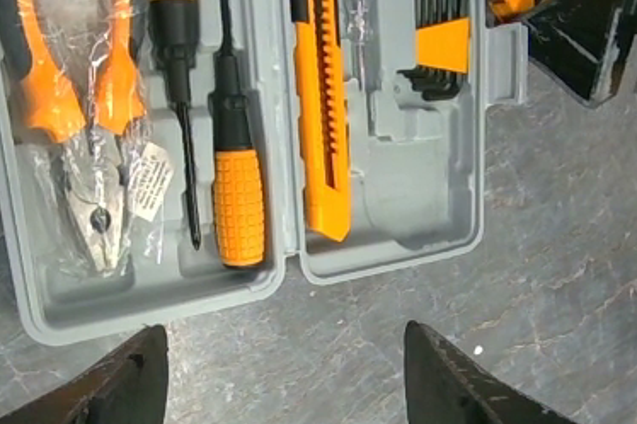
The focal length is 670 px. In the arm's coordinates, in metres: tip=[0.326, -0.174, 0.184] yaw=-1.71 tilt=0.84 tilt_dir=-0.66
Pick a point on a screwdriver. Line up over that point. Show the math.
Screwdriver: at (239, 188)
Spot straight below the gripper: (111, 250)
Gap right in the image ≈ 0.057 m
Gap up in the image ≈ 0.024 m
Image right, in the arm's axes = (cos(yaw), sin(yaw)) = (cos(-1.71), sin(-1.71)) = (-0.139, -0.990)
Image up, in the arm's axes = (-sin(yaw), cos(yaw)) = (0.990, -0.139)
Move = gap right × image right + gap up × image up = 0.057 × (-0.139, -0.990) + 0.024 × (0.990, -0.139) = (0.016, -0.060) m
New position = tip + move = (0.326, -0.174) + (0.016, -0.060) = (0.342, -0.234) m
Length of the move = √(0.016² + (-0.060)²) = 0.062 m
Lined up before the move (within 0.02 m)? 0.062 ≥ 0.02, so no
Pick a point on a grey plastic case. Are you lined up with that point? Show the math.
Grey plastic case: at (416, 174)
Spot straight below the gripper: (111, 250)
Gap right in the image ≈ 0.174 m
Gap up in the image ≈ 0.027 m
Image right, in the arm's axes = (cos(yaw), sin(yaw)) = (cos(-1.71), sin(-1.71)) = (-0.139, -0.990)
Image up, in the arm's axes = (-sin(yaw), cos(yaw)) = (0.990, -0.139)
Move = gap right × image right + gap up × image up = 0.174 × (-0.139, -0.990) + 0.027 × (0.990, -0.139) = (0.003, -0.176) m
New position = tip + move = (0.326, -0.174) + (0.003, -0.176) = (0.329, -0.350) m
Length of the move = √(0.003² + (-0.176)²) = 0.176 m
Lined up (within 0.02 m)? 0.176 ≥ 0.02, so no
